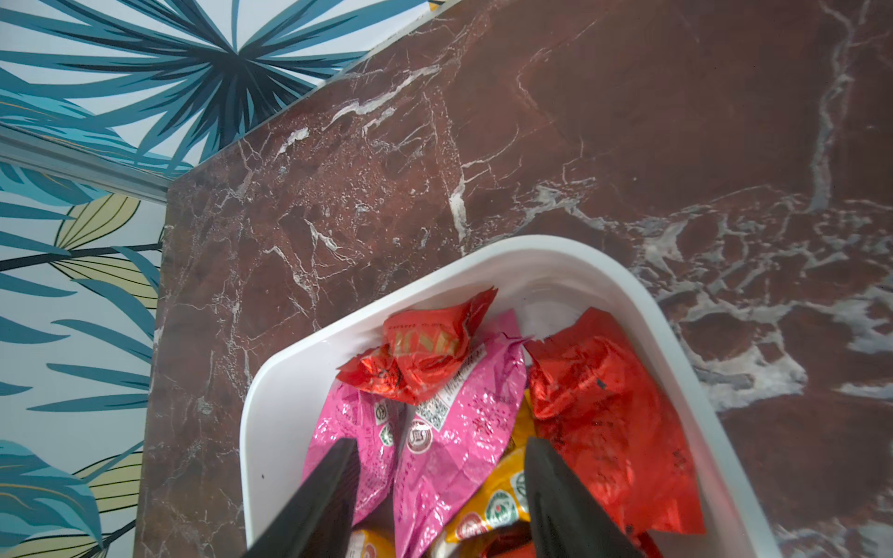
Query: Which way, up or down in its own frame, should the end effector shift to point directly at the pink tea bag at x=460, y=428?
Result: Down.
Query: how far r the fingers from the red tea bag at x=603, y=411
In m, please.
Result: Around 0.078 m.
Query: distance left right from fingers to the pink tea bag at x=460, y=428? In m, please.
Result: Right: 0.010 m.
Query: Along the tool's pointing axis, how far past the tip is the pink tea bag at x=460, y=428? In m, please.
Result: Around 0.044 m.
